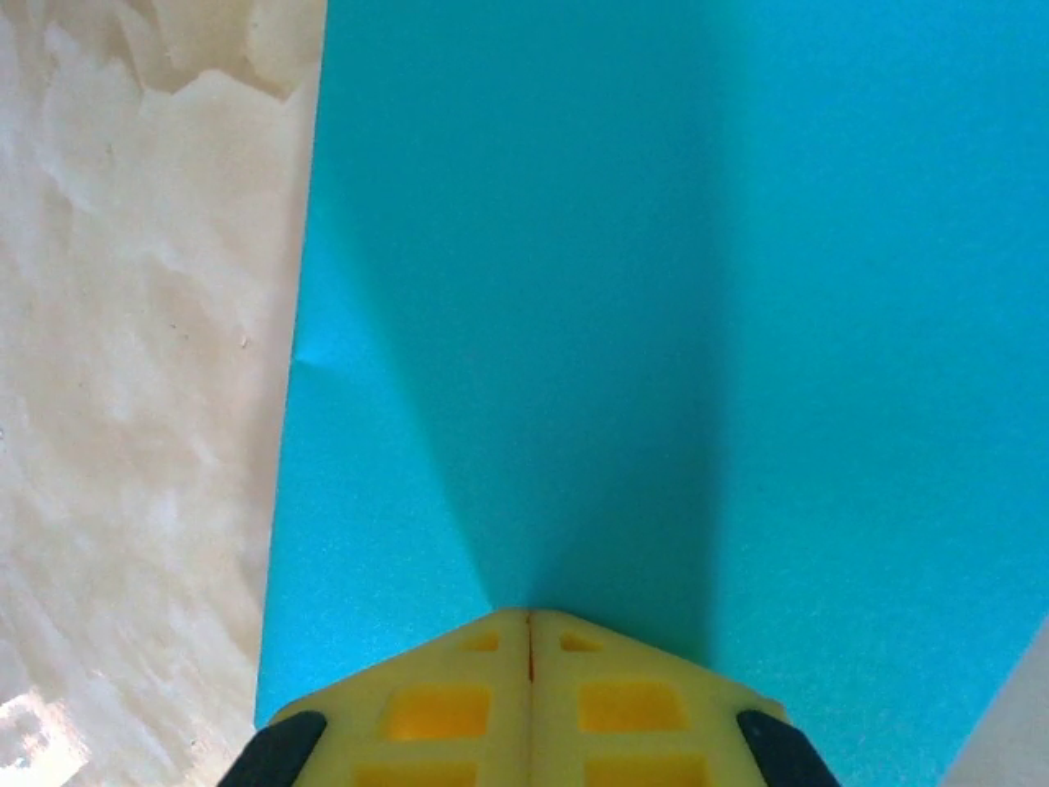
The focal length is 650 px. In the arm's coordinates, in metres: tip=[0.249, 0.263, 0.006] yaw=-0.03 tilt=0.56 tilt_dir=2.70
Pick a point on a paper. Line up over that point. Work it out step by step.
Paper: pixel (656, 295)
Going straight down, the gripper lands at: (529, 643)
Error right in the picture ≈ 0.017 m
Error up in the picture ≈ 0.051 m
Picture right, in the arm's axes = (cos(yaw), sin(yaw)) = (cos(-0.03), sin(-0.03)) = (1.000, -0.030)
Picture up, in the arm's axes = (-sin(yaw), cos(yaw)) = (0.030, 1.000)
Move = error right × picture right + error up × picture up = 0.017 × (1.000, -0.030) + 0.051 × (0.030, 1.000) = (0.019, 0.050) m
Goal = tip + move = (0.249, 0.263) + (0.019, 0.050) = (0.268, 0.313) m
Length of the move = √(0.019² + 0.050²) = 0.053 m
Lined up already (within 0.02 m)? 0.053 ≥ 0.02, so no
